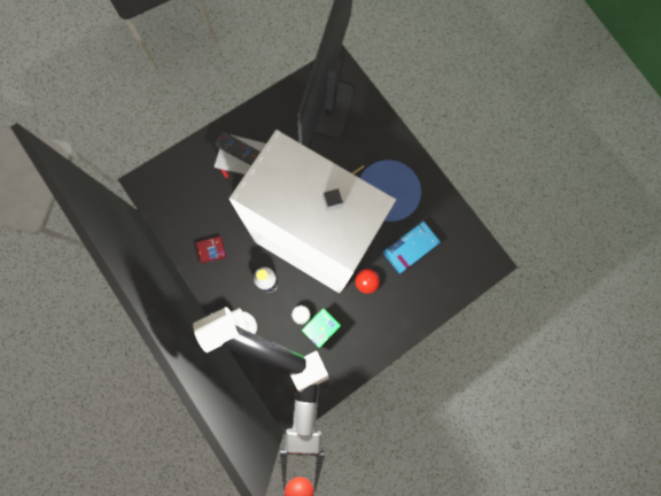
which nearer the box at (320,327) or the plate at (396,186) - The box.
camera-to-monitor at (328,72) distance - 1.39 m.
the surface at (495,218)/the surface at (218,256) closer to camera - The surface at (218,256).
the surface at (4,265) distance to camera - 2.38 m.
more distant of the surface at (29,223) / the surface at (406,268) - The surface at (29,223).
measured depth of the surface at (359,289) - 1.50 m.
